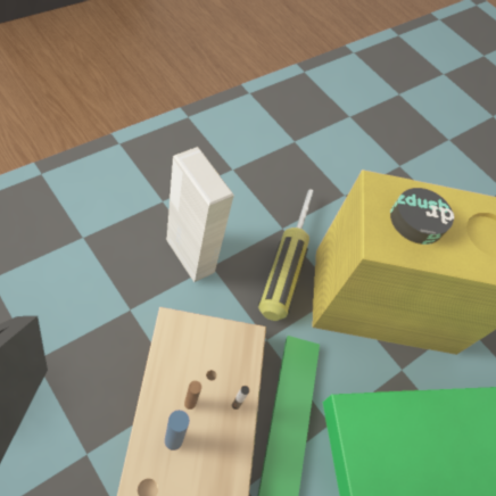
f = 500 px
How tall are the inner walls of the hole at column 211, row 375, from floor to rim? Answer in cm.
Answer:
0.7
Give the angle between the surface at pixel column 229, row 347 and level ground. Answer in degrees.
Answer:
0
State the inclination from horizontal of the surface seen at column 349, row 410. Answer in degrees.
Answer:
0
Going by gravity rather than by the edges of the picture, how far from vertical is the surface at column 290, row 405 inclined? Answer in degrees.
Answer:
90
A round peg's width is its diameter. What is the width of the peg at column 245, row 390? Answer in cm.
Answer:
0.4
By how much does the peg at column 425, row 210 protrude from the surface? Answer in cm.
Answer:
0.8
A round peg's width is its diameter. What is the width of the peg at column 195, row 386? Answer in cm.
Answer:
0.5
